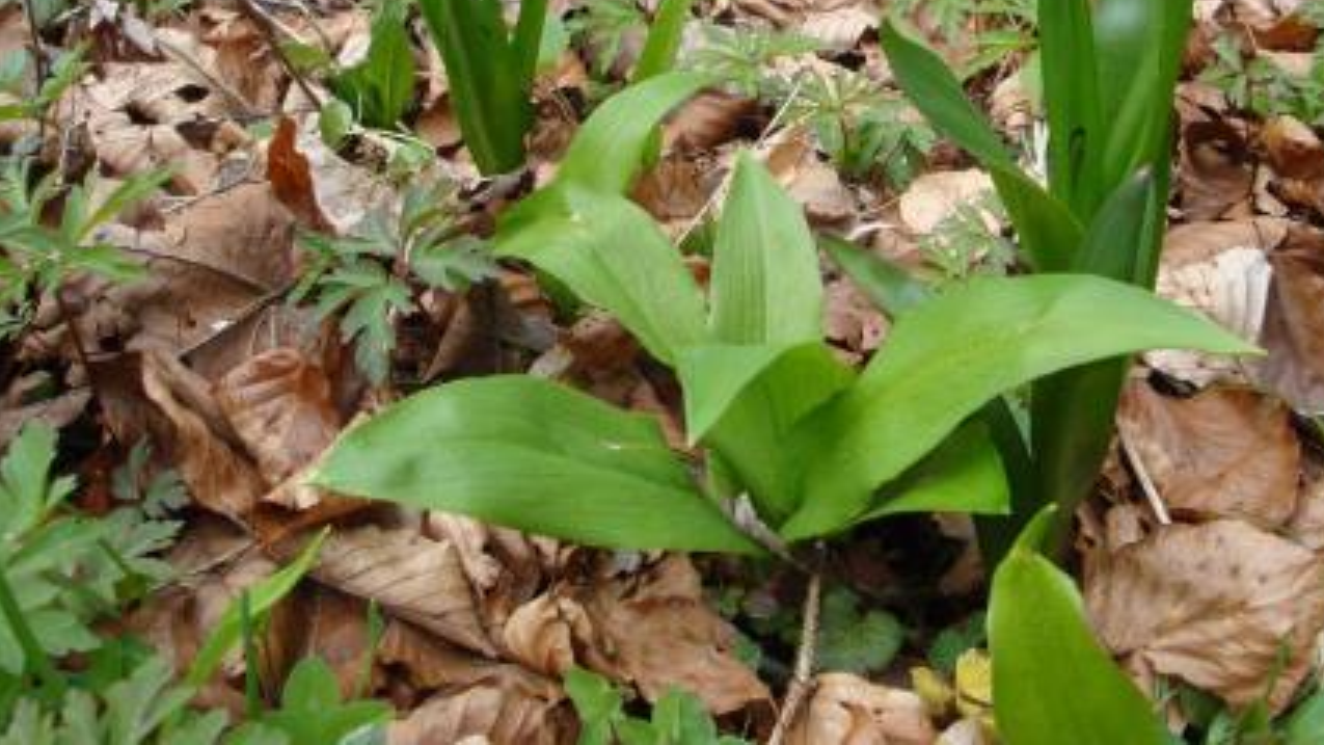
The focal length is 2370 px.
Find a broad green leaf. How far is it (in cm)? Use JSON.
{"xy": [973, 375], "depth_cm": 61.0}
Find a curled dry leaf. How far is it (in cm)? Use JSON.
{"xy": [1216, 609], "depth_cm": 66.6}
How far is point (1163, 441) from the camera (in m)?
0.736
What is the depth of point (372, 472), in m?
0.621
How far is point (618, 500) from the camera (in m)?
0.643
